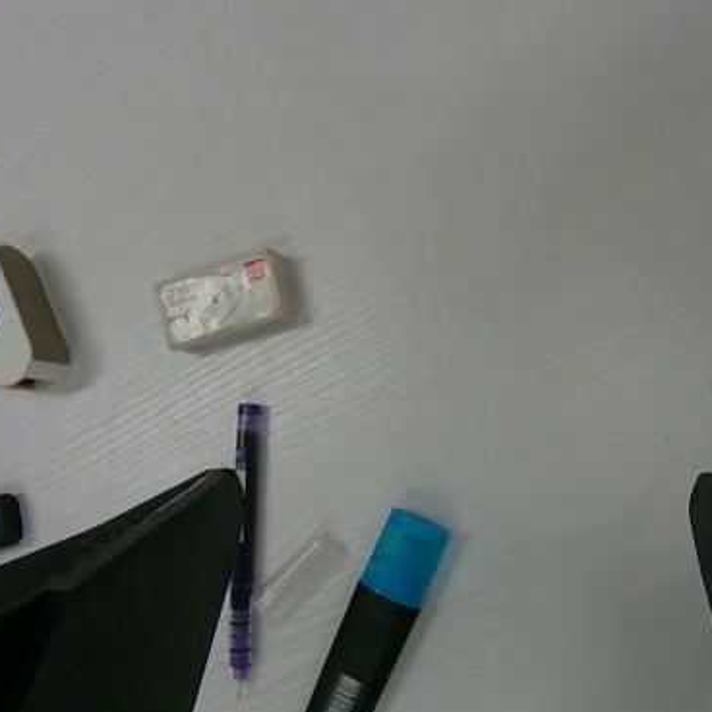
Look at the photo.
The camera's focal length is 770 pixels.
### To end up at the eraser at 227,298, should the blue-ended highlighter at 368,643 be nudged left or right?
left

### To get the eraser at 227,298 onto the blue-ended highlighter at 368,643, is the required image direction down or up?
down

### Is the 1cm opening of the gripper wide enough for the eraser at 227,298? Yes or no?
no

